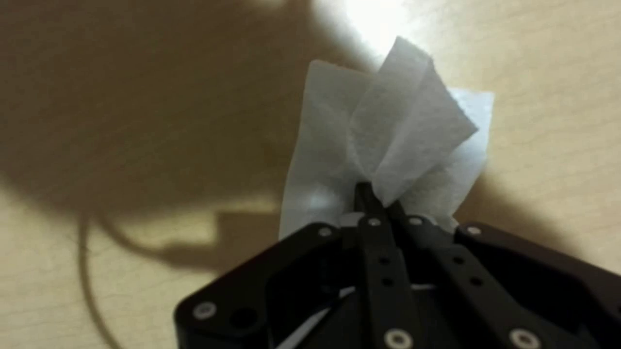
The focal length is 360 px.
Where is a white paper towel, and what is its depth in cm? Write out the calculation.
Position in the image: (386, 126)
Edge pixels: (299, 132), (485, 158)
Apparent size = √((485 - 299)² + (158 - 132)²) = 188 px
Physical size ≈ 8.8 cm
Distance from the camera = focal length × physical size / apparent size = 360 × 8.8 / 188 = 16.9 cm
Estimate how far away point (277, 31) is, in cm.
17.2
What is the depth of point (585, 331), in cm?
9.1
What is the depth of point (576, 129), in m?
0.16
